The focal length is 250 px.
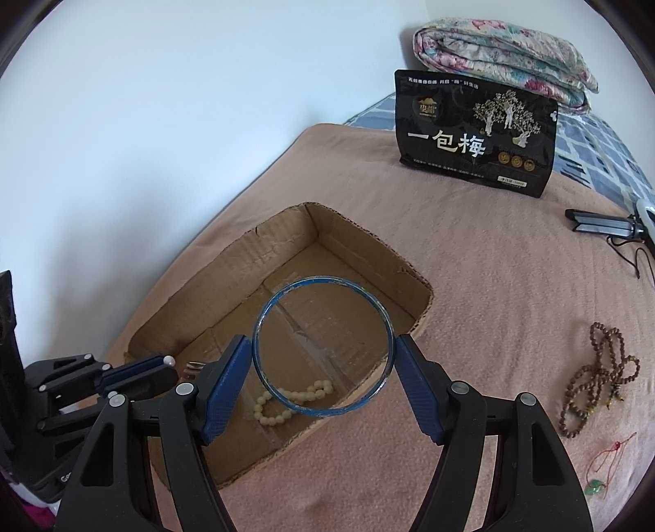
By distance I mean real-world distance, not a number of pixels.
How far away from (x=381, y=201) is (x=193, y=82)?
343mm

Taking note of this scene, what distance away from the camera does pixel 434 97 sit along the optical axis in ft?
0.827

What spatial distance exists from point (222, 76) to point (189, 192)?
0.684ft

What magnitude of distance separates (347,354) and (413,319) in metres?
0.065

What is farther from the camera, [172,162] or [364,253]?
[172,162]

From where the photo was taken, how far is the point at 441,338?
0.196 meters

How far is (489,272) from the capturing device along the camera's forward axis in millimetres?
218

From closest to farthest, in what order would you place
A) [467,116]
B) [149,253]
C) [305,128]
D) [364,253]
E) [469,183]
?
[364,253] < [467,116] < [469,183] < [149,253] < [305,128]

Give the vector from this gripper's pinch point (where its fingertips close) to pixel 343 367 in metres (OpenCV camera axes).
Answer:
(0.016, 0.043, 0.069)

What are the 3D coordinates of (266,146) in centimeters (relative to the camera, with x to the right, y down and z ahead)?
(-10.7, -24.1, 43.4)

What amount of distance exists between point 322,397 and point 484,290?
18.0cm

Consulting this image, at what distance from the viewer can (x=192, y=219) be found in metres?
0.375

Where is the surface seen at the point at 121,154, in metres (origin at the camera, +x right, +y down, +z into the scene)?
(-0.278, -0.162, 0.236)

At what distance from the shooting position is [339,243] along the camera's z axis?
0.829 feet

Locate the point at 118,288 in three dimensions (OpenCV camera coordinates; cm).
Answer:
(-31.9, 2.6, 29.9)

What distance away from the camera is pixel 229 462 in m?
0.166

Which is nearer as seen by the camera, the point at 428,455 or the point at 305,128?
the point at 428,455

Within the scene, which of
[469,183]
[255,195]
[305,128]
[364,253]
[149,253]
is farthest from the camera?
[305,128]

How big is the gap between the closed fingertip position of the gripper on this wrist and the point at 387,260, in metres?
0.094

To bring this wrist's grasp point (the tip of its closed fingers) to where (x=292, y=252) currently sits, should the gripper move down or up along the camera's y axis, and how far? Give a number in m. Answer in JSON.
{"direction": "up", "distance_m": 0.058}

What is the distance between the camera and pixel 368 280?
9.48 inches

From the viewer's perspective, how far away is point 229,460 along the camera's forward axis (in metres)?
0.167

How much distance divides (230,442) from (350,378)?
12.6 cm

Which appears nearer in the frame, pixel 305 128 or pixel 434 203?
pixel 434 203

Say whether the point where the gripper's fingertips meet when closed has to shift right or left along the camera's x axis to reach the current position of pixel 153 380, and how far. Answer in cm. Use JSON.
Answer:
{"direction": "left", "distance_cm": 10.7}

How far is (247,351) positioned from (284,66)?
20.36 inches

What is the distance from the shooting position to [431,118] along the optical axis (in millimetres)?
273
